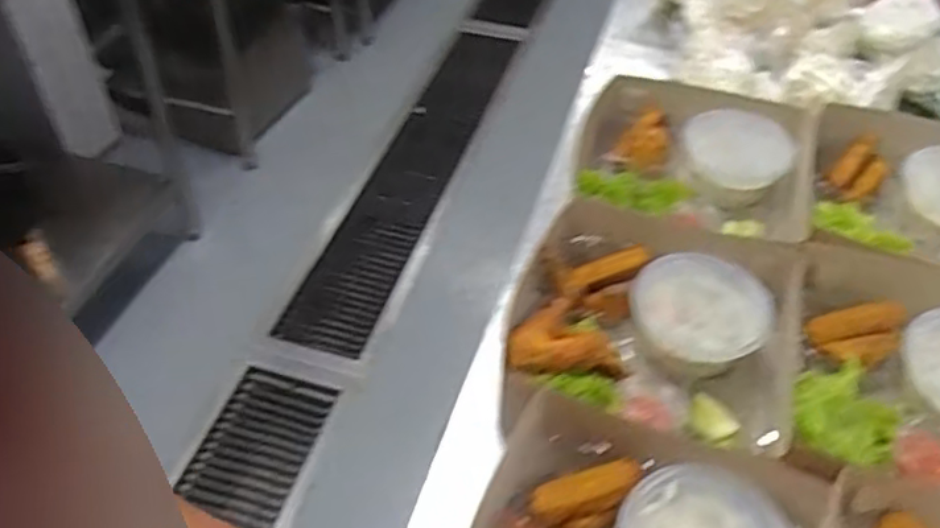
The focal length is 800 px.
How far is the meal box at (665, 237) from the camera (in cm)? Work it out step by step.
Opposite edges: (503, 322), (800, 322)
Physical span: about 23.8 cm
Apparent span = 800 - 503 = 297 px
Depth = focal length * physical span / apparent span = 800 * 23.8 / 297 = 64.1 cm
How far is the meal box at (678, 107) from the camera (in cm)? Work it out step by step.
Opposite edges: (579, 133), (812, 180)
Physical span: about 23.0 cm
Apparent span = sqrt((812 - 579)^2 + (180 - 133)^2) = 238 px
Depth = focal length * physical span / apparent span = 800 * 23.0 / 238 = 77.3 cm
